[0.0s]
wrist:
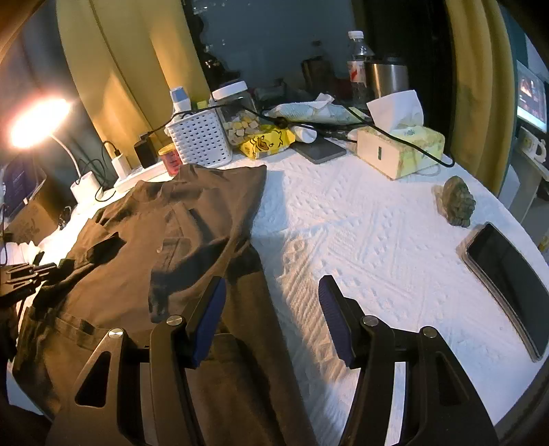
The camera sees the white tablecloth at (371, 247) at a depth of 18.3 cm.
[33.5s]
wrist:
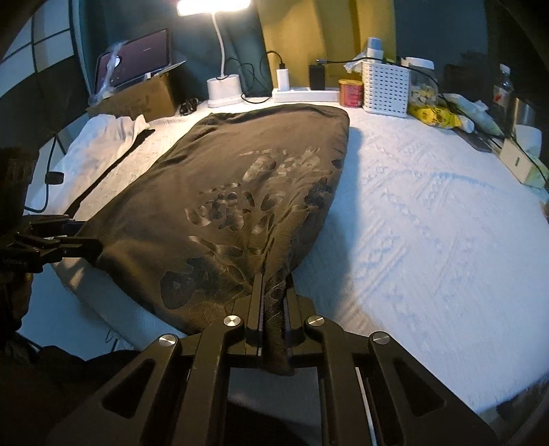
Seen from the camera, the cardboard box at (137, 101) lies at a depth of 42.4 cm.
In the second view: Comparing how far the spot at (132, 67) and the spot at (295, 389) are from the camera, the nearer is the spot at (295, 389).
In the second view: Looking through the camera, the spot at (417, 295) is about 11.9 cm away.
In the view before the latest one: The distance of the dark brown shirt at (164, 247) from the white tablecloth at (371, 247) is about 21.5 cm.
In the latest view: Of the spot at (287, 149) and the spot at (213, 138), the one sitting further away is the spot at (213, 138).
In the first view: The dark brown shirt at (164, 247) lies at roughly 21.5 cm from the camera.
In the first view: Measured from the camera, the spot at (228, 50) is 47.2 cm away.
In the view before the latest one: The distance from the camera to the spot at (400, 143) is 22.0 cm.
